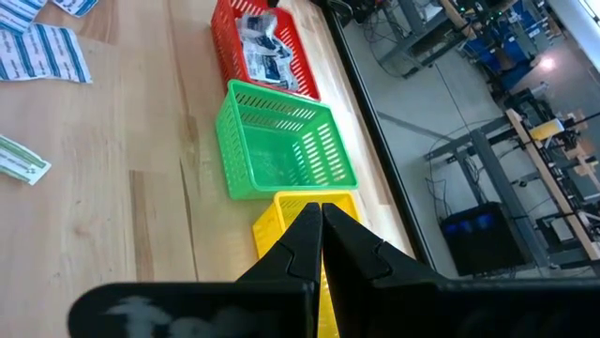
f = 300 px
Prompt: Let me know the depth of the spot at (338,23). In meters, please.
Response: 0.648 meters

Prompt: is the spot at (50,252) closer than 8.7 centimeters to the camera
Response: no

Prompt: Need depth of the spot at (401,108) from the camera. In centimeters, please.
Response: 317.3 centimeters

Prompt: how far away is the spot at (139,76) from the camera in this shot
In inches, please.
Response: 11.3 inches

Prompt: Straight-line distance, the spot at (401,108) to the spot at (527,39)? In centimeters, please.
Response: 225.5 centimeters

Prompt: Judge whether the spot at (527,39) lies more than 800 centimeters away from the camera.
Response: no

